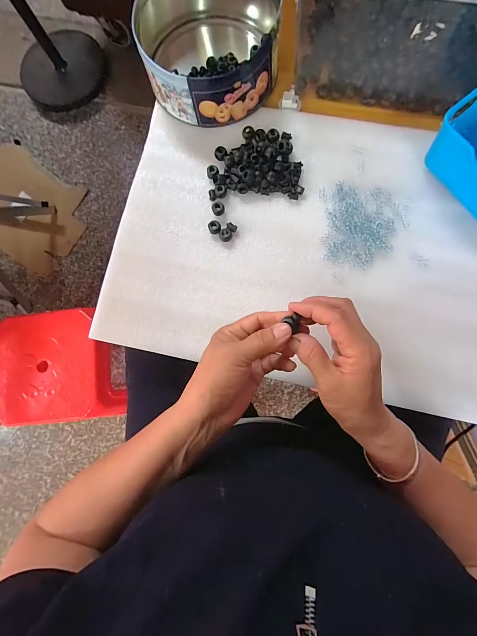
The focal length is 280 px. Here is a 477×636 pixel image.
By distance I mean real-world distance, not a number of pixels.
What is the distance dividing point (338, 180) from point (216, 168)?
16.8 centimetres

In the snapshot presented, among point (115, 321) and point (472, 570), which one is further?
point (115, 321)

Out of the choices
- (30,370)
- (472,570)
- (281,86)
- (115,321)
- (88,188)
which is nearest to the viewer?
(472,570)

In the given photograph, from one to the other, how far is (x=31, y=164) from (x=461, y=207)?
1.328 metres

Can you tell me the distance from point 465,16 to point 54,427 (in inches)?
49.51

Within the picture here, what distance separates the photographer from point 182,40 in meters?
0.418

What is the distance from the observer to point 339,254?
375mm

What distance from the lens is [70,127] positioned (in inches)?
41.00

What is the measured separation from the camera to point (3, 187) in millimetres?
1045

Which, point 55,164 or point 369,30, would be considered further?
point 55,164

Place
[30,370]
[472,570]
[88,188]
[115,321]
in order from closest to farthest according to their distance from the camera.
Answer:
[472,570] → [115,321] → [30,370] → [88,188]

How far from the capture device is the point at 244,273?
0.386 metres

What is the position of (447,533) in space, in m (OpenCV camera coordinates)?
(0.192, 0.197, 0.260)

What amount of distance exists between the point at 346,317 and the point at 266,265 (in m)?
0.163

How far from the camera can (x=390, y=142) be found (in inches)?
15.29

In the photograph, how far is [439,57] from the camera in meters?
0.376

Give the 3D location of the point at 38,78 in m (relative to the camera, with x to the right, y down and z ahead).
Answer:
(-0.715, -0.856, 1.018)

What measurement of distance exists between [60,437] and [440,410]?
1.001 metres

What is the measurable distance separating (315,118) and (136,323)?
1.258 ft

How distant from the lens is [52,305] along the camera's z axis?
96.7 cm

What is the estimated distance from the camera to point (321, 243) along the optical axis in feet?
1.243

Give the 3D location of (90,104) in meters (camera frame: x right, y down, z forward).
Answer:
(-0.526, -0.762, 1.015)

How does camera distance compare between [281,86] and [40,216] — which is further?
[40,216]
